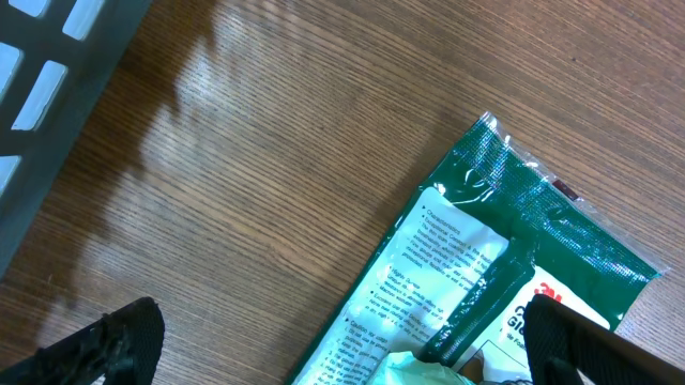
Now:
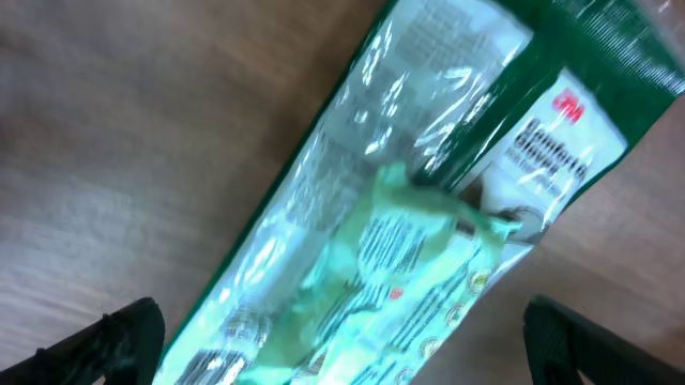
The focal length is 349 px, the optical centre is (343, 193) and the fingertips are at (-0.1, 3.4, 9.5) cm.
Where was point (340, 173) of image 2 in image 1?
[360, 349]
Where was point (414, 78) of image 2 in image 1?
[417, 275]
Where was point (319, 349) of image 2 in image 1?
out of view
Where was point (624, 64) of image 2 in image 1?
[589, 262]
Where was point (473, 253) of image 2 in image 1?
out of view
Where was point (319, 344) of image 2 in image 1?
out of view
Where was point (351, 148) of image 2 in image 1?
[369, 327]
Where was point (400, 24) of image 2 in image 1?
[405, 237]
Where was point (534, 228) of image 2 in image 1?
out of view
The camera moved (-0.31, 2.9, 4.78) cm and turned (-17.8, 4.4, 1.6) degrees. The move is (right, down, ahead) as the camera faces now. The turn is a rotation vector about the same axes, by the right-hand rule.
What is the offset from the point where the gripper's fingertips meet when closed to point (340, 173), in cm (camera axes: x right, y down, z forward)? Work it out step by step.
Same point in image 1: (360, 349)
Lens distortion: small
With the camera's turn undone = (360, 349) rotated by (17.8, -4.4, -1.6) degrees = (335, 231)
Disparity in y = 231 - 173 = 58 px
Pixels from centre = 231 - 193 = 38 px
Depth = (focal length × move down - pixels from centre × move ahead) / disparity = (349 × 2.9 - 38 × 4.78) / 58 = (1012.1 - 181.64) / 58 = 830.46 / 58 = 14.3 cm
Right of the camera = (x - centre x) × depth / focal length = (340 - 343) × 14.3 / 349 = -0.1 cm
Down from the camera = (y - centre y) × depth / focal length = (173 - 193) × 14.3 / 349 = -0.8 cm
Offset = (right, down, depth) - fingertips = (-0.1, -0.8, 14.3) - (-0.1, 3.4, 9.5) = (0.0, -4.2, 4.8) cm
Between the fingers? no
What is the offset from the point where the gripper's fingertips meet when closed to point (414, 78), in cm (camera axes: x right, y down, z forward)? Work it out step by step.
Same point in image 1: (417, 275)
Lens distortion: small
With the camera's turn undone = (417, 275) rotated by (17.8, -4.4, -1.6) degrees = (389, 163)
Disparity in y = 163 - 78 = 85 px
Pixels from centre = 163 - 193 = -30 px
Depth = (focal length × move down - pixels from centre × move ahead) / disparity = (349 × 2.9 - (-30) × 4.78) / 85 = (1012.1 - (-143.4)) / 85 = 1155.5 / 85 = 13.6 cm
Right of the camera = (x - centre x) × depth / focal length = (414 - 343) × 13.6 / 349 = 2.8 cm
Down from the camera = (y - centre y) × depth / focal length = (78 - 193) × 13.6 / 349 = -4.5 cm
Offset = (right, down, depth) - fingertips = (2.8, -4.5, 13.6) - (-0.1, 3.4, 9.5) = (2.9, -7.9, 4.1) cm
Between the fingers? no
